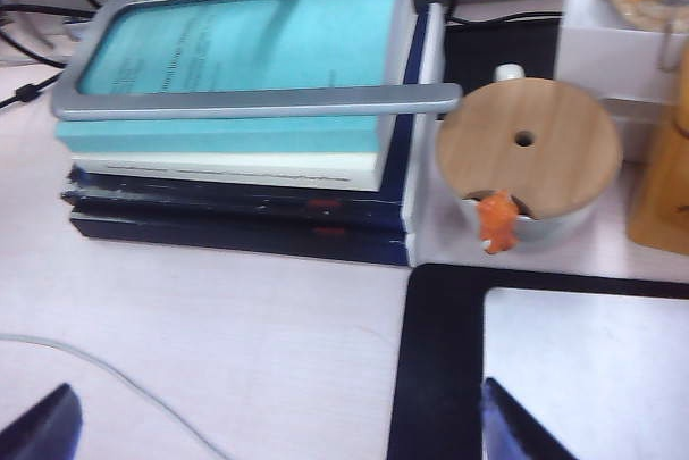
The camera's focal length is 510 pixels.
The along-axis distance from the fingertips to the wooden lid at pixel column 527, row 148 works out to two hundred thirteen millimetres.
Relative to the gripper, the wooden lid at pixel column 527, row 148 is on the right.
